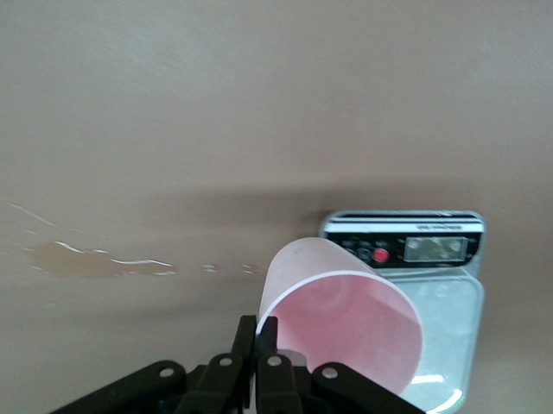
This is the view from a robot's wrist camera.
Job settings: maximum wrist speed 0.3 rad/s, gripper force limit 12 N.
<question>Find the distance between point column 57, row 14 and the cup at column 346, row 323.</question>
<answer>Roughly 28.3 cm.</answer>
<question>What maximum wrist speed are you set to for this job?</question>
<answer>My maximum wrist speed is set to 0.3 rad/s.</answer>
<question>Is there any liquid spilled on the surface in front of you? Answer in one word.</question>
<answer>Yes</answer>
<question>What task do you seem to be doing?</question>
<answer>I seem to be gripping a pink cup at a small digital scale, perhaps to pour or weigh something.</answer>
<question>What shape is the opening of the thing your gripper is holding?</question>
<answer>Round, like a circle</answer>
